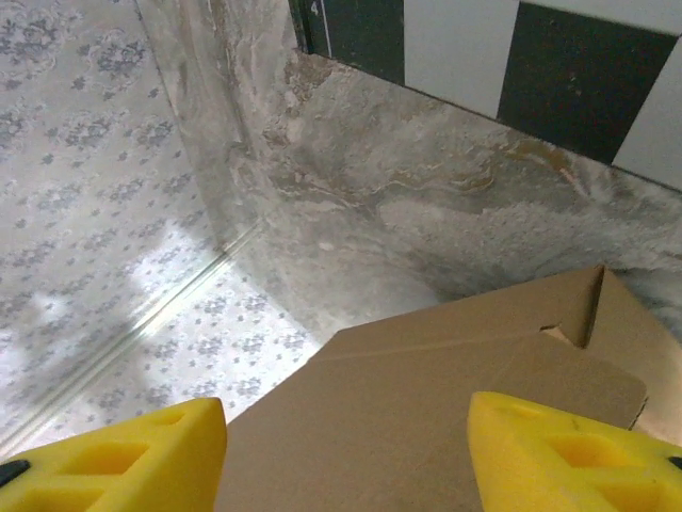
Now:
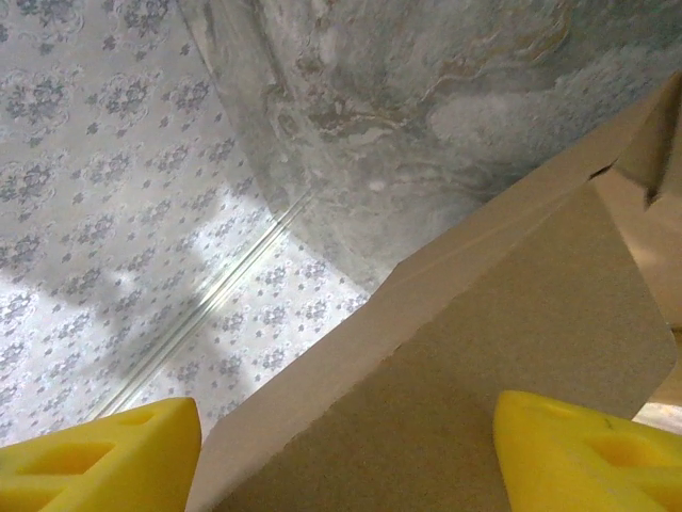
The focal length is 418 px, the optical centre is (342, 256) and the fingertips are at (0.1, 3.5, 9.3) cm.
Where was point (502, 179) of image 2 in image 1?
[436, 268]
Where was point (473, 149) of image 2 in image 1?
[414, 240]
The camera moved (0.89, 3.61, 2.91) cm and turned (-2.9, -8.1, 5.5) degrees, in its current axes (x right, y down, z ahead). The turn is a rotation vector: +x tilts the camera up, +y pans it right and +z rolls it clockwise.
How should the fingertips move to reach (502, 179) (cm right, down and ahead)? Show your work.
Match in image 1: (436, 268)
Lens distortion: small
With the camera's turn undone = (436, 268) rotated by (2.9, 8.1, -5.5) degrees = (500, 235)
Disparity in y = 235 - 179 = 56 px
Pixels from centre = 235 - 256 = -21 px
Depth = (focal length × move down - pixels from centre × move ahead) / disparity = (418 × 3.61 - (-21) × 2.91) / 56 = (1508.98 - (-61.11)) / 56 = 1570.09 / 56 = 28.0 cm
Right of the camera = (x - centre x) × depth / focal length = (502 - 342) × 28.0 / 418 = 10.7 cm
Down from the camera = (y - centre y) × depth / focal length = (179 - 256) × 28.0 / 418 = -5.2 cm
Offset = (right, down, depth) - fingertips = (10.7, -5.2, 28.0) - (0.1, 3.5, 9.3) = (10.6, -8.7, 18.7) cm
Between the fingers? no
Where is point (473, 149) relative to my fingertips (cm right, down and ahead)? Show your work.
Match in image 1: (414, 240)
Lens distortion: small
With the camera's turn undone = (414, 240) rotated by (2.9, 8.1, -5.5) degrees = (474, 208)
Disparity in y = 208 - 149 = 59 px
Pixels from centre = 208 - 256 = -48 px
Depth = (focal length × move down - pixels from centre × move ahead) / disparity = (418 × 3.61 - (-48) × 2.91) / 59 = (1508.98 - (-139.68)) / 59 = 1648.66 / 59 = 27.9 cm
Right of the camera = (x - centre x) × depth / focal length = (473 - 342) × 27.9 / 418 = 8.7 cm
Down from the camera = (y - centre y) × depth / focal length = (149 - 256) × 27.9 / 418 = -7.1 cm
Offset = (right, down, depth) - fingertips = (8.7, -7.1, 27.9) - (0.1, 3.5, 9.3) = (8.6, -10.6, 18.6) cm
Between the fingers? no
